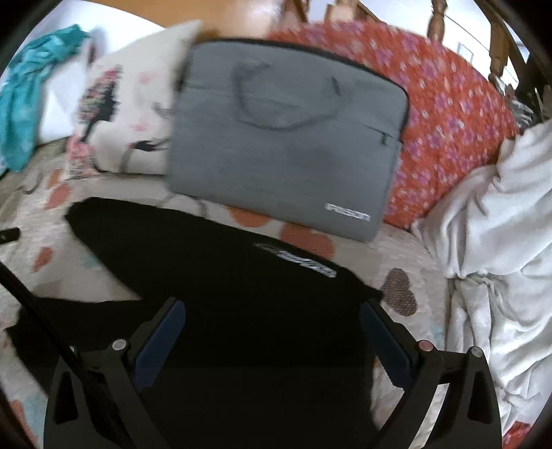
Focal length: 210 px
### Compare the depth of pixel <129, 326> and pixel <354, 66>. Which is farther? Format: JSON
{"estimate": "pixel <354, 66>"}

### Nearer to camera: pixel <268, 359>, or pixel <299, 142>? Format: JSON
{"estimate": "pixel <268, 359>"}

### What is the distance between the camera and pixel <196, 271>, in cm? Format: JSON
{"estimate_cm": 24.3}

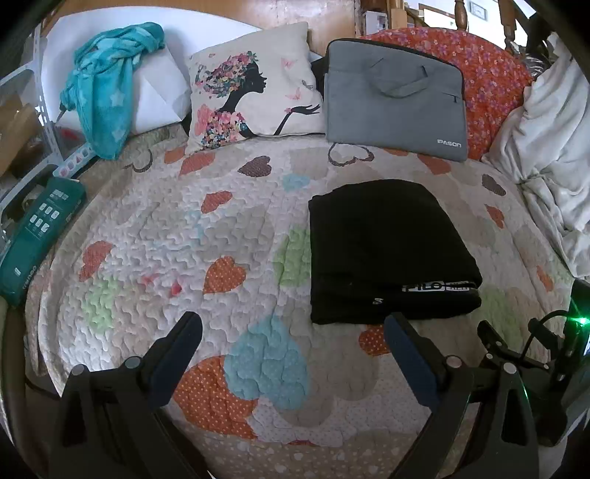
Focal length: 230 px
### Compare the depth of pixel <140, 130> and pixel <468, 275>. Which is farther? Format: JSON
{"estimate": "pixel <140, 130>"}

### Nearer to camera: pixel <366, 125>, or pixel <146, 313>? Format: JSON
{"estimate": "pixel <146, 313>"}

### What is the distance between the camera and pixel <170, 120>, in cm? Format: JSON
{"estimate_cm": 57.2}

